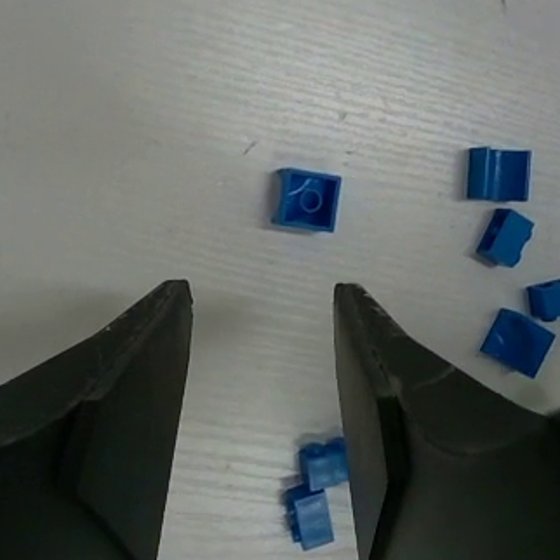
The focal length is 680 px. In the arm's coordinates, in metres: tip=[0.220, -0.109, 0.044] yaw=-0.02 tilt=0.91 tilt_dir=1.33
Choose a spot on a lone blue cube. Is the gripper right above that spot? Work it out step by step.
Lone blue cube: at (306, 200)
Where the gripper would land: (235, 278)
Error right in the image ≈ 0.020 m
Error up in the image ≈ 0.021 m
Image right, in the arm's axes = (cos(yaw), sin(yaw)) = (cos(-0.02), sin(-0.02)) = (1.000, -0.020)
Image up, in the arm's axes = (-sin(yaw), cos(yaw)) = (0.020, 1.000)
Move = error right × image right + error up × image up = 0.020 × (1.000, -0.020) + 0.021 × (0.020, 1.000) = (0.020, 0.021) m
New position = tip + move = (0.220, -0.109) + (0.020, 0.021) = (0.240, -0.088) m
Distance to move = √(0.020² + 0.021²) = 0.029 m
Lined up (within 0.02 m)? 0.029 ≥ 0.02, so no
